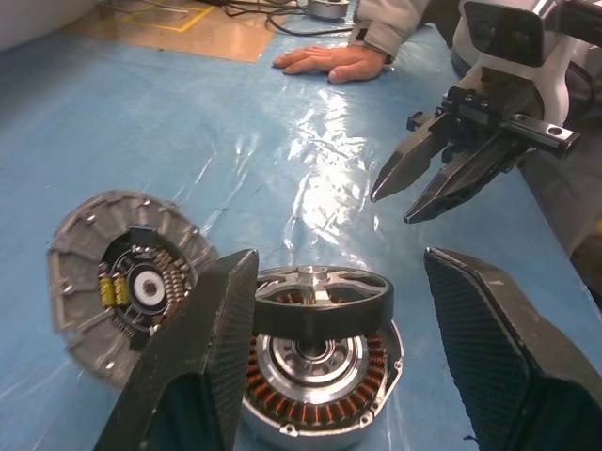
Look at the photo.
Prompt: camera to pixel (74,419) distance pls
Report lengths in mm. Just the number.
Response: 178

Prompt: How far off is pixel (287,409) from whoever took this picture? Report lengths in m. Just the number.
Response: 0.167

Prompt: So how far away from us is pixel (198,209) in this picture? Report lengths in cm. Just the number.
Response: 29.9

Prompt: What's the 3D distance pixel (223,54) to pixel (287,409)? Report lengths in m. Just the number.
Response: 0.547

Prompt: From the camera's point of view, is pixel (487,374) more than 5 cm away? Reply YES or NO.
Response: YES

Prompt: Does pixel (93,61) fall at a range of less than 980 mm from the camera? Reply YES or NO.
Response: YES

